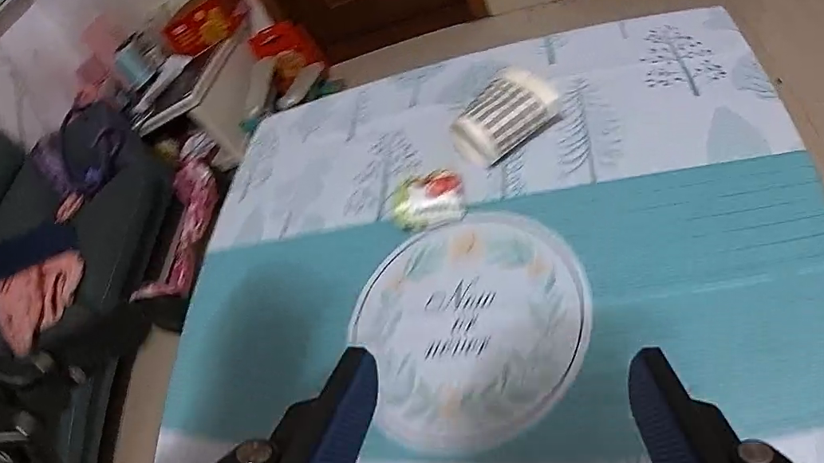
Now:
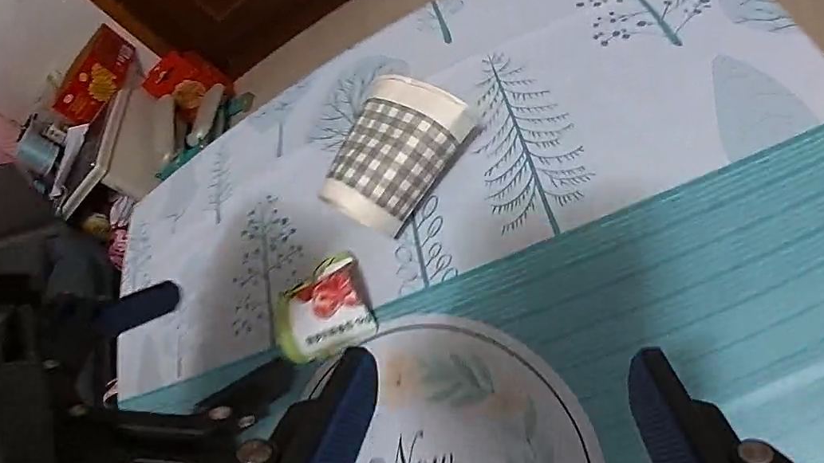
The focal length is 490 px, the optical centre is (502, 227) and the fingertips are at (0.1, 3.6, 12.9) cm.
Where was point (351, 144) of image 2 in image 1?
[480, 101]
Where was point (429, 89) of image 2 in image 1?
[540, 81]
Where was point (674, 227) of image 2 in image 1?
[665, 190]
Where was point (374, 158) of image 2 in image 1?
[495, 110]
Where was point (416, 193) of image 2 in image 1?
[514, 139]
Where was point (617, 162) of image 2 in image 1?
[640, 152]
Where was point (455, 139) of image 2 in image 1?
[547, 114]
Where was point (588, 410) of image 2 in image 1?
[588, 276]
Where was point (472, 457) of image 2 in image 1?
[506, 298]
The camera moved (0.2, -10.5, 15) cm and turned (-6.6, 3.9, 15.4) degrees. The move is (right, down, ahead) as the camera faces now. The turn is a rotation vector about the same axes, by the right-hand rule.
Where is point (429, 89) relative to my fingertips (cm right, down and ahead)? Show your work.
In image 1: (540, 81)
Lens distortion: small
With the camera's turn undone = (540, 81) rotated by (6.6, -3.9, -15.4) degrees = (458, 17)
Disparity in y = 17 − 89 = -72 px
Pixels from centre = 17 − 227 = -210 px
Depth = (focal length × move down − pixels from centre × move ahead) ÷ disparity = (490 × (-10.5) − (-210) × 15) ÷ (-72) = (-5145 − (-3150)) ÷ (-72) = -1995 ÷ (-72) = 27.7 cm
Right of the camera ≈ -4.2 cm
Down from the camera ≈ -8.1 cm
From the fingertips = (right, down, depth) − fingertips = (-4.2, -8.1, 27.7) − (0.1, 3.6, 12.9) = (-4.3, -11.7, 14.8) cm
Between the fingers? no
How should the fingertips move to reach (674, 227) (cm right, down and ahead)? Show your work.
In image 1: (665, 190)
Lens distortion: small
With the camera's turn undone = (665, 190) rotated by (6.6, -3.9, -15.4) degrees = (609, 97)
Disparity in y = 97 − 227 = -130 px
Pixels from centre = 97 − 227 = -130 px
Depth = (focal length × move down − pixels from centre × move ahead) ÷ disparity = (490 × (-10.5) − (-130) × 15) ÷ (-130) = (-5145 − (-1950)) ÷ (-130) = -3195 ÷ (-130) = 24.6 cm
Right of the camera ≈ 9.0 cm
Down from the camera ≈ 0.0 cm
From the fingertips = (right, down, depth) − fingertips = (9.0, 0.0, 24.6) − (0.1, 3.6, 12.9) = (8.9, -3.6, 11.7) cm
Between the fingers? no
